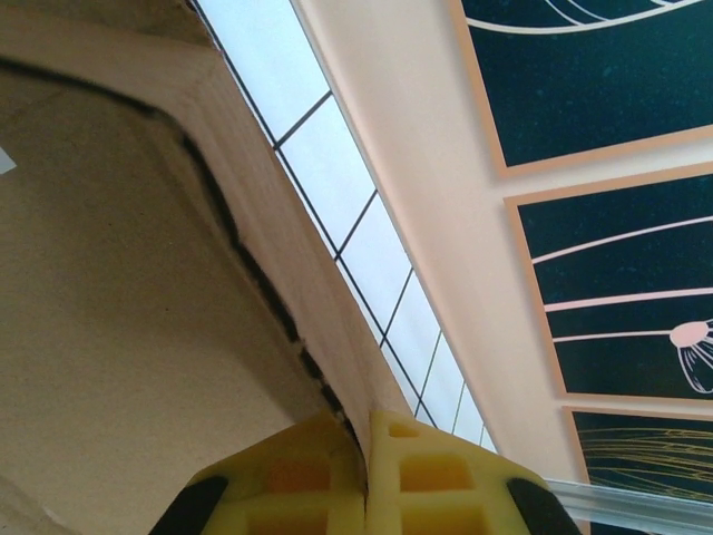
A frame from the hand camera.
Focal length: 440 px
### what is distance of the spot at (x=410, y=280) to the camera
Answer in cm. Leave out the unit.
47.0

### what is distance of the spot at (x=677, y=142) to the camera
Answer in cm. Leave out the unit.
34.3

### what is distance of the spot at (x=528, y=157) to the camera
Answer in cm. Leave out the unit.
39.3

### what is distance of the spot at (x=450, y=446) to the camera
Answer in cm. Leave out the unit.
7.4

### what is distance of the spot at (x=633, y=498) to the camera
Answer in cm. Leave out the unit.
68.9

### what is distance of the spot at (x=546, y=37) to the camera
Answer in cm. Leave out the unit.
32.8

